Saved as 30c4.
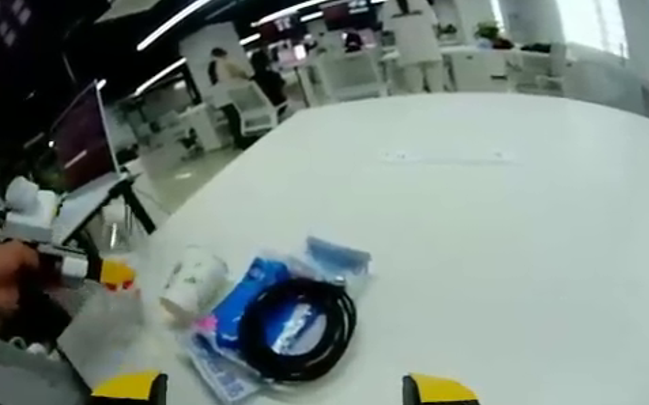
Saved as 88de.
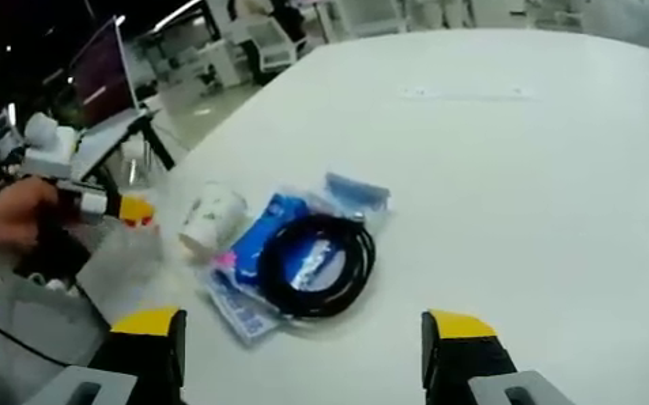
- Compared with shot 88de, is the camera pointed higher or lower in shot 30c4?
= higher
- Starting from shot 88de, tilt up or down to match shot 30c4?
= up
